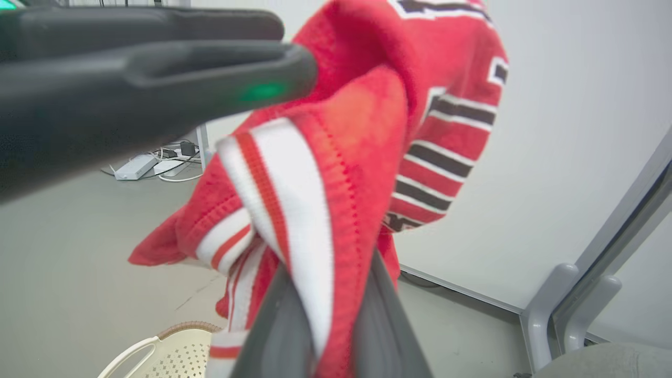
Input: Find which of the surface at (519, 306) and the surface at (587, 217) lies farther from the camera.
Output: surface at (519, 306)
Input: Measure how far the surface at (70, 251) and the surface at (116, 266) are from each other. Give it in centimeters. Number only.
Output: 16.9
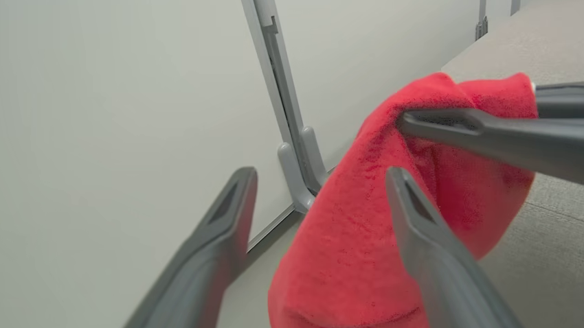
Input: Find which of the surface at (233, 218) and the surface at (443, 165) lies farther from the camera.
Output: surface at (443, 165)
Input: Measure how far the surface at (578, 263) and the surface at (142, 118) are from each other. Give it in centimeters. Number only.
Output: 58.8
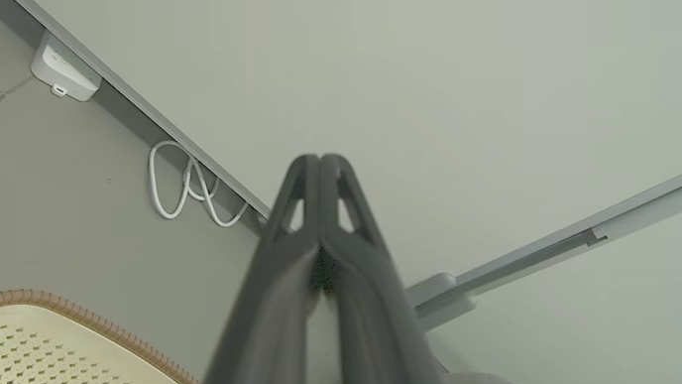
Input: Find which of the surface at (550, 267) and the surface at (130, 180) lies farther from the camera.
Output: surface at (550, 267)
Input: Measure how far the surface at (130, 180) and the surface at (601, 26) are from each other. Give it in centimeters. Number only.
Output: 70.0
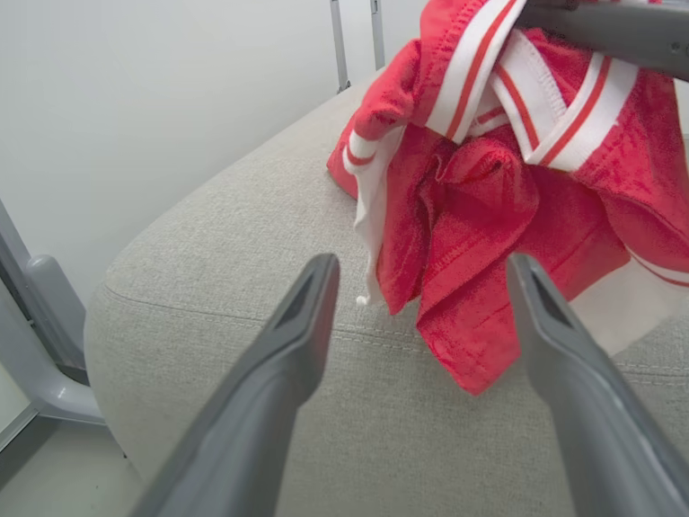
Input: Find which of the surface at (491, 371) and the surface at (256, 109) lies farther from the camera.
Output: surface at (256, 109)
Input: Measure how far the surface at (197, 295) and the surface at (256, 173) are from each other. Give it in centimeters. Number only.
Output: 17.5
